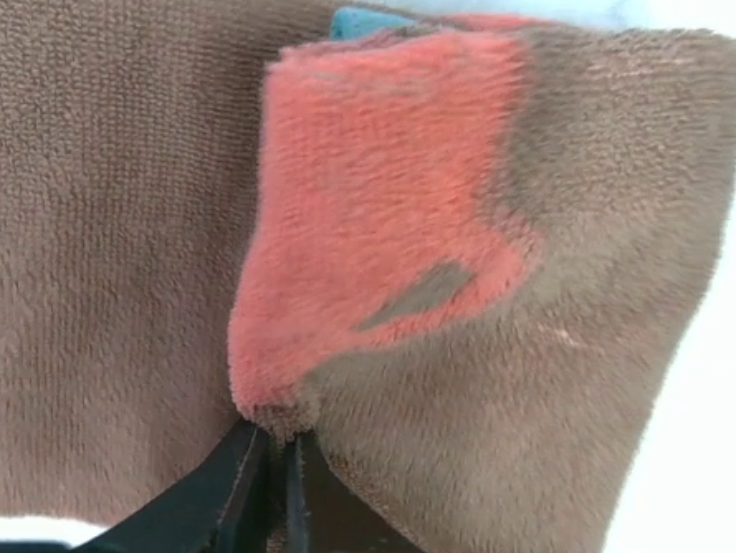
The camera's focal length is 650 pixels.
Question: I need the approach-axis distance from the fingertips to the rust-brown towel located at (17,134). I need it in m. Just the number.
Answer: 0.038

Question: In the photo, does the rust-brown towel located at (17,134) appear to the left of the hand? (yes/no)
Answer: Yes.

